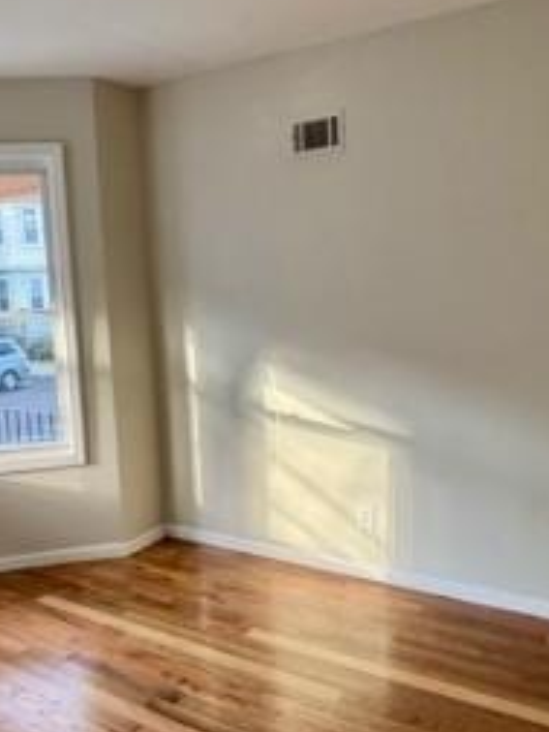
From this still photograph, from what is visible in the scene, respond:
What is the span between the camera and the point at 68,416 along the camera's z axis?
3597mm

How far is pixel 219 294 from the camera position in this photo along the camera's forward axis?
364 cm

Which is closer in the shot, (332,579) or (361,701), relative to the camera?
(361,701)

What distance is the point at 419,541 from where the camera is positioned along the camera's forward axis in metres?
3.27

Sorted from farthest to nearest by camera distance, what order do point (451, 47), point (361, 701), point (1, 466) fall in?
1. point (1, 466)
2. point (451, 47)
3. point (361, 701)

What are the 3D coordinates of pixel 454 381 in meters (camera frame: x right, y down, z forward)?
(0.74, 0.08, 3.10)

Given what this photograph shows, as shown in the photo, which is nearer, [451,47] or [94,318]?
[451,47]

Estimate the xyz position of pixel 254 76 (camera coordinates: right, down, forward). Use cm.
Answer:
(-12, -133, 341)

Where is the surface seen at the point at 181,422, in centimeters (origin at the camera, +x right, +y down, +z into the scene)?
(-53, 33, 389)

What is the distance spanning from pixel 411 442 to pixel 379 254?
2.77ft

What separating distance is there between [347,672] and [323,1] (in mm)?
2474

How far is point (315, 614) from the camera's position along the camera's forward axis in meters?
3.08

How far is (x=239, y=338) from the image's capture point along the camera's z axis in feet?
11.9

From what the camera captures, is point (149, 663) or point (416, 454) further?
point (416, 454)

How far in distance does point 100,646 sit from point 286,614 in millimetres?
815

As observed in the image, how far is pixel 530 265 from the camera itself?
9.49ft

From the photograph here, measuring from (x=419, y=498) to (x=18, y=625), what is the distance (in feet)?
6.11

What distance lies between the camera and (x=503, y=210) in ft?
9.59

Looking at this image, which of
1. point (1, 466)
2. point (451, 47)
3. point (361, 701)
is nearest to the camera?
point (361, 701)

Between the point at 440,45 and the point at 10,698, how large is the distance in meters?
3.00

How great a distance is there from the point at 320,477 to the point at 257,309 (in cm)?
89

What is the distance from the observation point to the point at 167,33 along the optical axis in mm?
2902

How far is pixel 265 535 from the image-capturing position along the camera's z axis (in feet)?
12.2
